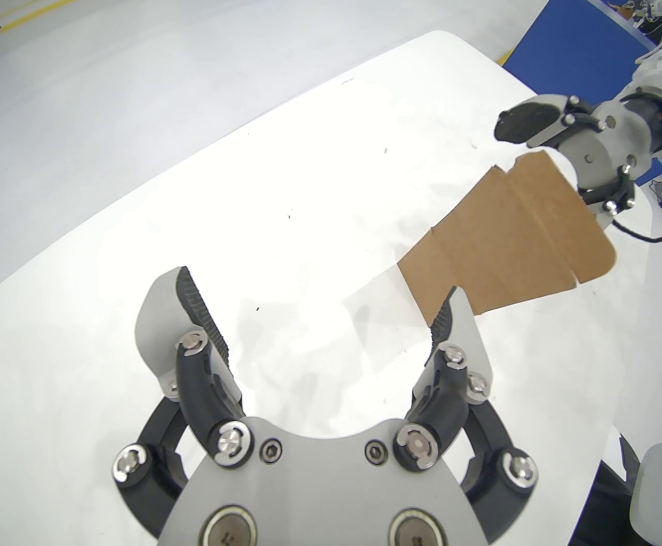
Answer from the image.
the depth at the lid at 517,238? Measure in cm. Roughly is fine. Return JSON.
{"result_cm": 15}

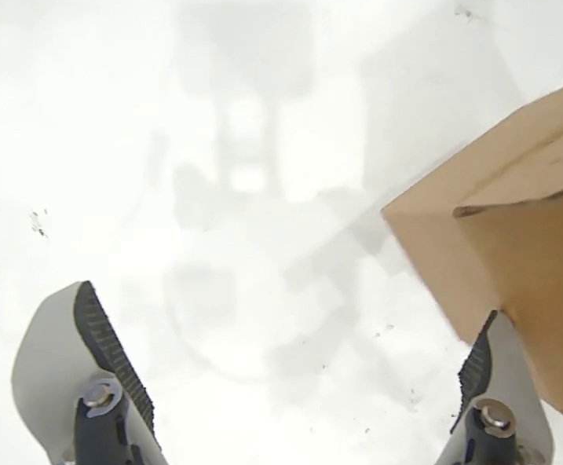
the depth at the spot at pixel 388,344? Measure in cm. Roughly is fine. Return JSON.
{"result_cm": 24}

